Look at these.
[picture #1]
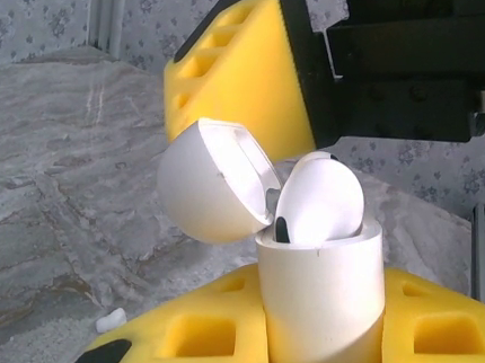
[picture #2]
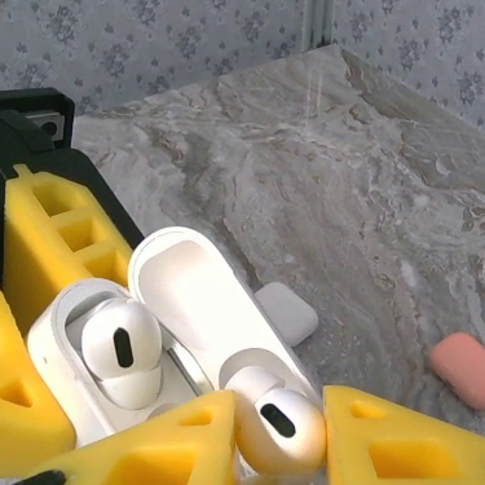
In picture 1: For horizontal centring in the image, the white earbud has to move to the left.
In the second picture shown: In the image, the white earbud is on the left.
